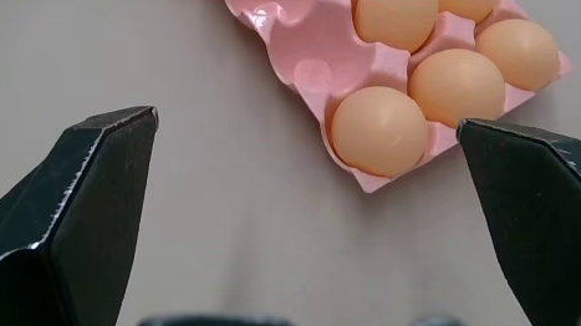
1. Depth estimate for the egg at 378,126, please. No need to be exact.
Approximately 20 cm.
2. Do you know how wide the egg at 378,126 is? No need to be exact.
The egg at 378,126: about 4 cm.
